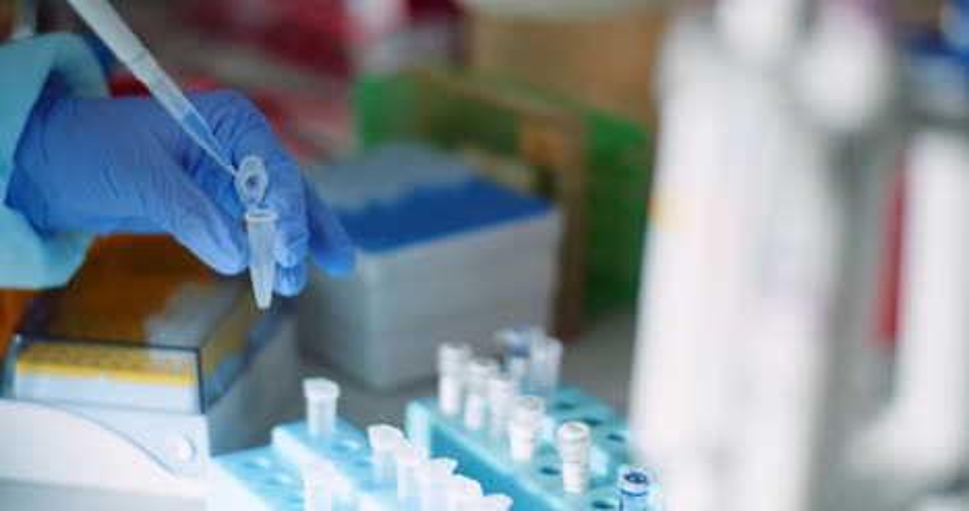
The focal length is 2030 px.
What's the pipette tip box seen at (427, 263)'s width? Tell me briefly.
Approximately 11.7 centimetres.
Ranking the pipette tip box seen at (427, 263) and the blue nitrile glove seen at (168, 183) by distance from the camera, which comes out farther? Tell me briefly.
That's the pipette tip box.
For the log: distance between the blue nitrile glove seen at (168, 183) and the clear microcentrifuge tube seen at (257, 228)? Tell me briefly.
roughly 3.7 centimetres
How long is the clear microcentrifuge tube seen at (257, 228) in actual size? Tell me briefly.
I make the clear microcentrifuge tube seen at (257, 228) about 5.2 centimetres.
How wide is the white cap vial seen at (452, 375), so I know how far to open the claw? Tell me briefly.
Roughly 1.0 centimetres.
